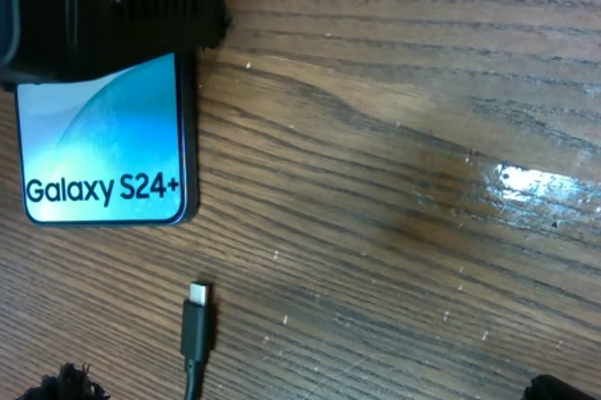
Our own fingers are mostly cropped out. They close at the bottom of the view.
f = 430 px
Give the lateral move that would center the gripper on the phone. Answer in cm. A rough figure will do. Say it as you would aloud. Answer: Left: eight centimetres
Moving forward 5.9 centimetres along where it's aimed, does the hand stay short of the phone? (yes/no) Answer: Yes
